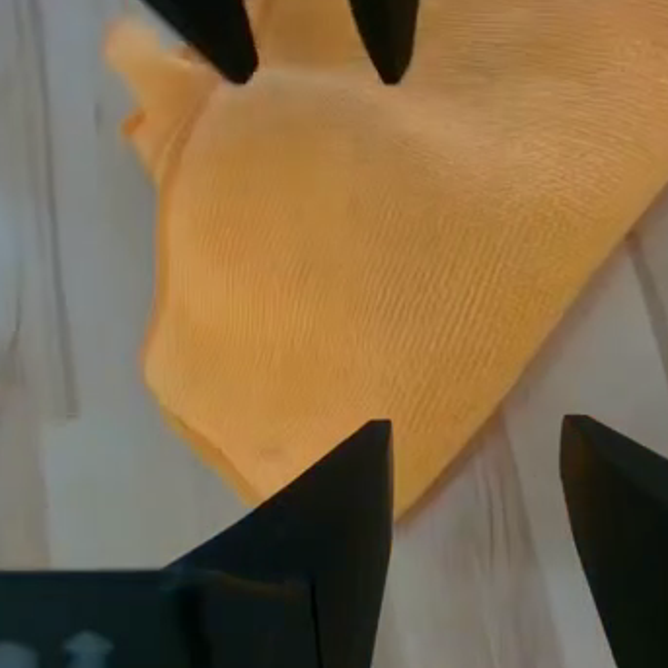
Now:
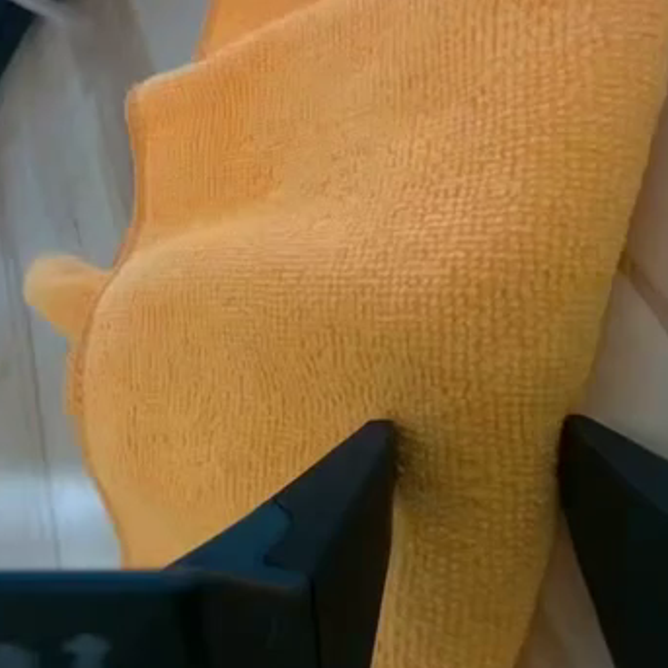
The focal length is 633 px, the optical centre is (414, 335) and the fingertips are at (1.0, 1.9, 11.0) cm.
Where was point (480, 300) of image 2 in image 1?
[552, 221]
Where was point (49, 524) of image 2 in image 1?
[49, 259]
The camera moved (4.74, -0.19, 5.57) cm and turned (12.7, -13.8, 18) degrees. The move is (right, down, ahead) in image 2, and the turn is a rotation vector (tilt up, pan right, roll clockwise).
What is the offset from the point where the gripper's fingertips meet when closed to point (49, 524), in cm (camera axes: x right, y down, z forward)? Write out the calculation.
Same point in image 1: (49, 259)
Lens distortion: small
Corrected for the turn = (49, 259) rotated by (-12.7, 13.8, -18) degrees = (241, 483)
Disparity in x = 241 - 49 = 192 px
Pixels from centre = 241 - 414 = -173 px
Depth = (focal length * move right - pixels from centre * move ahead) / disparity = (633 * 4.74 - (-173) * 5.57) / 192 = (3000.42 - (-963.61)) / 192 = 3964.03 / 192 = 20.6 cm
Right of the camera = (x - centre x) * depth / focal length = (49 - 414) * 20.6 / 633 = -11.9 cm
Down from the camera = (y - centre y) * depth / focal length = (524 - 335) * 20.6 / 633 = 6.2 cm
From the fingertips = (right, down, depth) - fingertips = (-11.9, 6.2, 20.6) - (1.0, 1.9, 11.0) = (-12.9, 4.3, 9.6) cm
Between the fingers? no
